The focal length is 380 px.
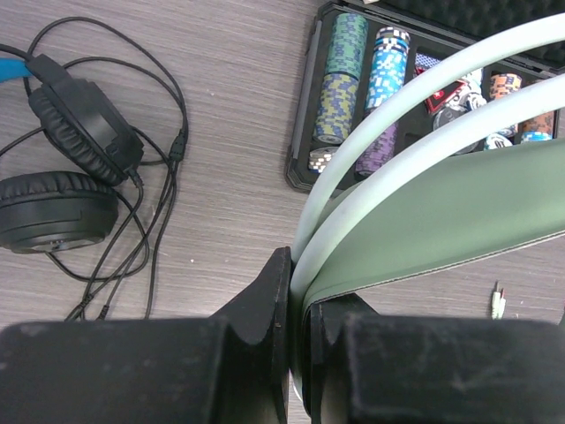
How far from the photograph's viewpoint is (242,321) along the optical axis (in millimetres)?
76

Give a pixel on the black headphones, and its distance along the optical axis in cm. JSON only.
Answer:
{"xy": [50, 208], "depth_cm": 30.8}

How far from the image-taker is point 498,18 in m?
0.44

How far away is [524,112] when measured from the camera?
72 millimetres

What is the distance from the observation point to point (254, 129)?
17.45 inches

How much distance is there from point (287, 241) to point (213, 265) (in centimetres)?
8.7

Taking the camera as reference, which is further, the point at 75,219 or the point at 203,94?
the point at 203,94

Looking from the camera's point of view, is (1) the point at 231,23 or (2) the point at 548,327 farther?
(1) the point at 231,23

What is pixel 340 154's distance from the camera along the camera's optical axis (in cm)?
10.5

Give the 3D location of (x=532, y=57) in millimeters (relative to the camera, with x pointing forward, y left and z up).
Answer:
(465, -320, 197)

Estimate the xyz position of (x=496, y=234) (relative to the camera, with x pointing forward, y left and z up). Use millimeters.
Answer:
(86, -50, -5)

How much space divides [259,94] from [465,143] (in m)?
0.40

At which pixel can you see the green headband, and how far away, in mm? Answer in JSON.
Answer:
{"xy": [496, 199], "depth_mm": 90}

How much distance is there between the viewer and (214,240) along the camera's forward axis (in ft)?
1.40

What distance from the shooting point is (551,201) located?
0.280ft

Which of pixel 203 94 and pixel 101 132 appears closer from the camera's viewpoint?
pixel 101 132

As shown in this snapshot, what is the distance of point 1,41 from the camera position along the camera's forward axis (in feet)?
1.32

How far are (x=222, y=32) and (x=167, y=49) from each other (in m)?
0.07

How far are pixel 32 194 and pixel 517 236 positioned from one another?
0.33 metres
